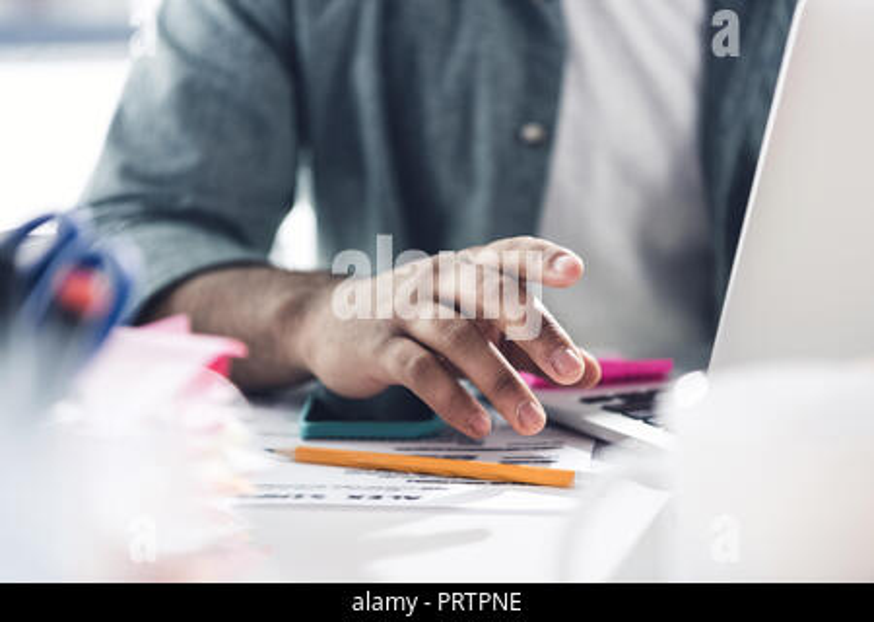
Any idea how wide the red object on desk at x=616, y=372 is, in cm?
1.7 cm, roughly.
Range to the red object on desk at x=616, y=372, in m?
Looks like 0.914 m.
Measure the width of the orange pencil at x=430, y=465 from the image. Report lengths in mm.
That'd be about 6 mm.
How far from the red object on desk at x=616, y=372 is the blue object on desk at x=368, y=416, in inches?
About 7.1 in, straight-line.
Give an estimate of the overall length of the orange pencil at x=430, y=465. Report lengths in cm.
Around 16.1 cm, longest side.
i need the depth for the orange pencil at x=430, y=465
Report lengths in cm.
The orange pencil at x=430, y=465 sits about 74.4 cm away.
